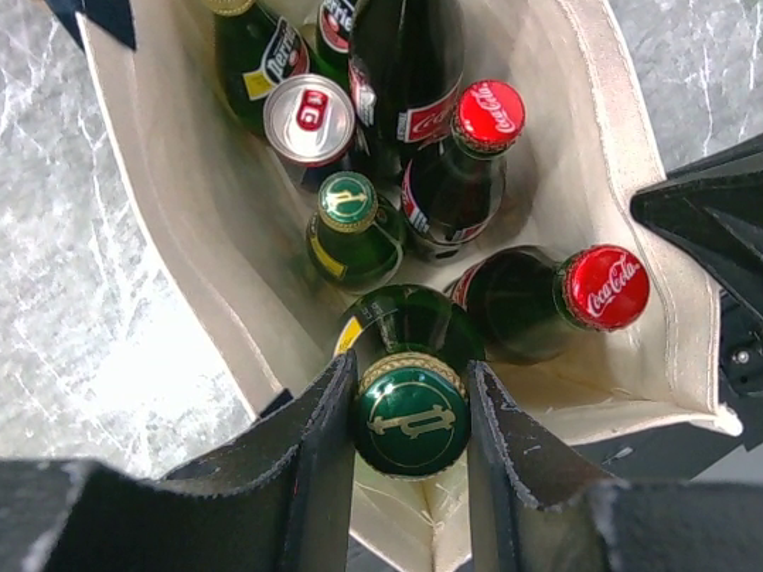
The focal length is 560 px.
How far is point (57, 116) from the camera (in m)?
0.429
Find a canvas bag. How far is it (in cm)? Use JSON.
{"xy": [222, 217], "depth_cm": 29.1}
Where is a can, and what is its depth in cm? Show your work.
Pixel: (307, 118)
Opposite edges: (274, 150), (353, 108)
Size in pixels = √((353 - 274)² + (150 - 108)²) = 89 px
True size ≈ 5.1 cm
Depth = focal length · true size / size in pixels = 560 · 5.1 / 89 = 32.1 cm
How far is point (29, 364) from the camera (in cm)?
41.8
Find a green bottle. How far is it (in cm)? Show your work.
Pixel: (261, 51)
Opposite edges: (215, 53), (296, 33)
Size in pixels = √((296 - 215)² + (53 - 33)²) = 83 px
True size ≈ 4.8 cm
Depth = focal length · true size / size in pixels = 560 · 4.8 / 83 = 32.4 cm
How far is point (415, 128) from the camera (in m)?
0.312
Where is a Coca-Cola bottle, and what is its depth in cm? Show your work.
Pixel: (452, 189)
Opposite edges: (426, 145), (501, 196)
Size in pixels = √((501 - 426)² + (196 - 145)²) = 91 px
True size ≈ 4.7 cm
Depth = focal length · true size / size in pixels = 560 · 4.7 / 91 = 28.9 cm
